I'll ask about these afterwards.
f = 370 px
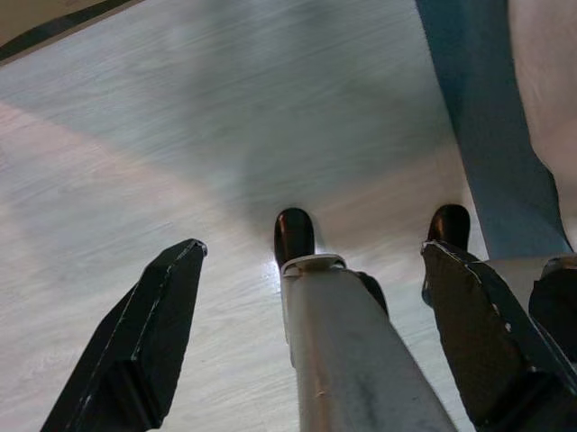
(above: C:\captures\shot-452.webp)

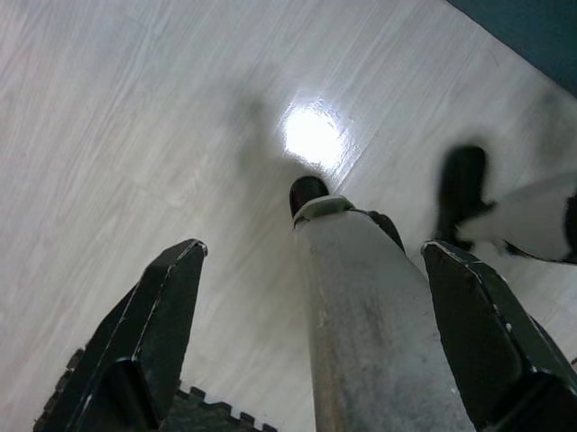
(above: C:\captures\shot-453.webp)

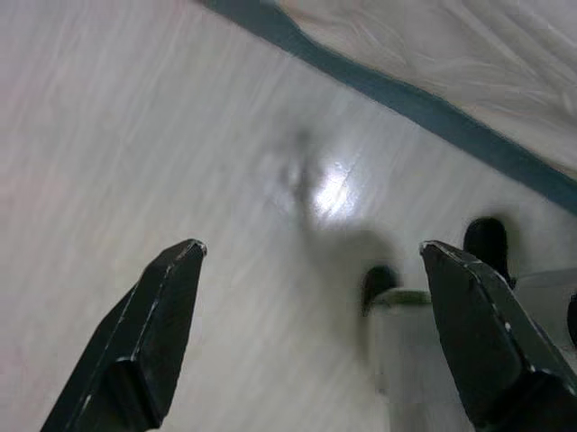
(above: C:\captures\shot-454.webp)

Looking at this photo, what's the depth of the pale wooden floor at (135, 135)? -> It's roughly 73.0 centimetres from the lens.
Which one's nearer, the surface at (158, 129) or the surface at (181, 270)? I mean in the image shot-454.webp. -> Pretty sure it's the surface at (181, 270).
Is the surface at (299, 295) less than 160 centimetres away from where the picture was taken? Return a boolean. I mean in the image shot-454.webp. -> True
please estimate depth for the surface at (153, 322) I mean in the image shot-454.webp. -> 7.4 centimetres.
